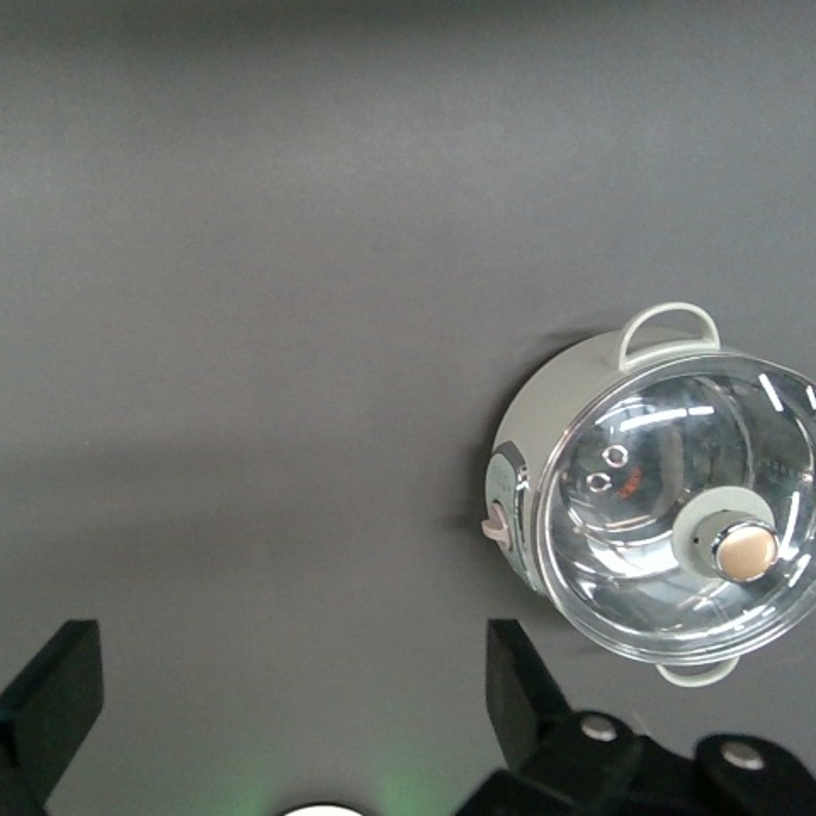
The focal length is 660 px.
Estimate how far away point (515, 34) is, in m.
0.518
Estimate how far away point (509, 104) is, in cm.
53.1
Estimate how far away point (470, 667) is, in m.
0.656
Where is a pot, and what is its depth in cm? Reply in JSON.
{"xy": [672, 476], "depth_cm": 55.0}
